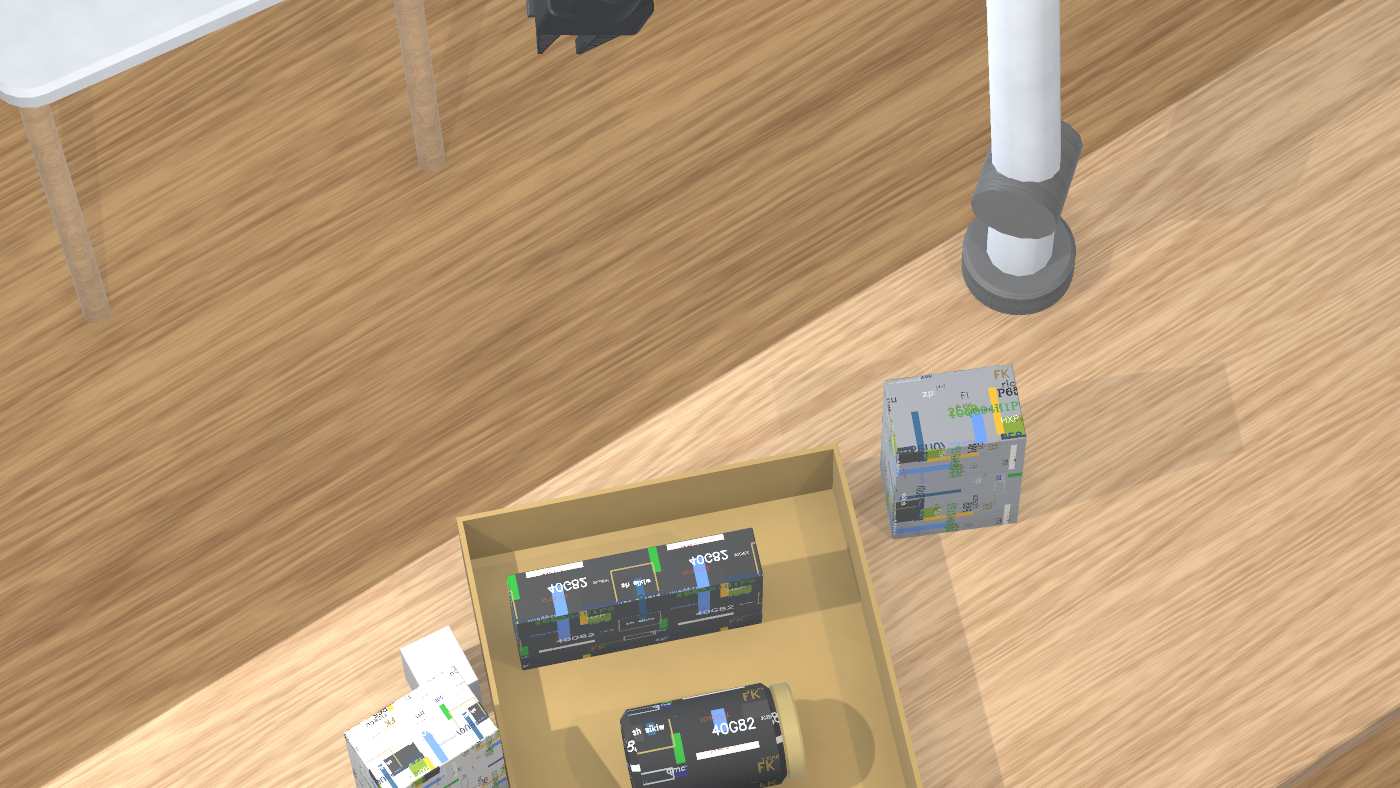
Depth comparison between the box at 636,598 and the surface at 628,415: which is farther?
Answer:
surface at 628,415
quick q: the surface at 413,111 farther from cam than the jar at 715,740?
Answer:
yes
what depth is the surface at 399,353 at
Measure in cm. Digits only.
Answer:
438
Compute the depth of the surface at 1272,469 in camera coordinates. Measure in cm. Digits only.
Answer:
340
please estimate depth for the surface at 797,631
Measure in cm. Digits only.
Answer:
334
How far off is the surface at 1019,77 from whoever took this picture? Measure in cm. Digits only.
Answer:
318
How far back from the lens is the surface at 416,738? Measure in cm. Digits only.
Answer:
313
